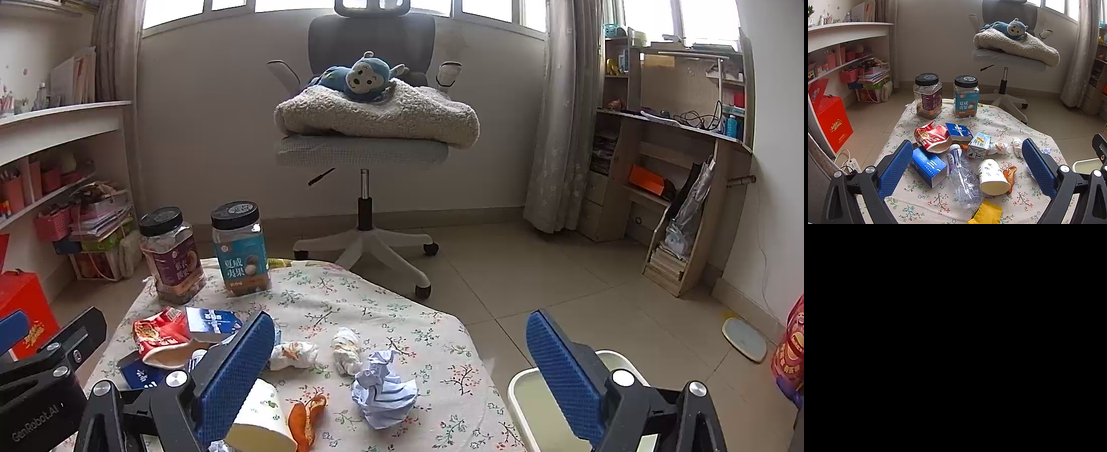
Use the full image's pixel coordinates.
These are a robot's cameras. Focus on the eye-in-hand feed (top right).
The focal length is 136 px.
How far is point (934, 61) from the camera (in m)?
1.33
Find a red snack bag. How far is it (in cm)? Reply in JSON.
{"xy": [932, 136], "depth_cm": 39.3}
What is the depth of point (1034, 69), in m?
0.73
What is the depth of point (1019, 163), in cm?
36.8
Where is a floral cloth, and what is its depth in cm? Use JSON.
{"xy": [930, 202], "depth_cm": 24.4}
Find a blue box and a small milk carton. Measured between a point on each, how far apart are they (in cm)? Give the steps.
Blue box: at (928, 165), depth ≈ 30.0 cm
Small milk carton: at (978, 149), depth ≈ 33.3 cm
Gap across the image ≈ 12.9 cm
Depth gap = 33.3 − 30.0 = 3.3 cm
Total distance = √(gap across the image² + depth gap²) = √(12.9² + 3.3²) = 13.3 cm
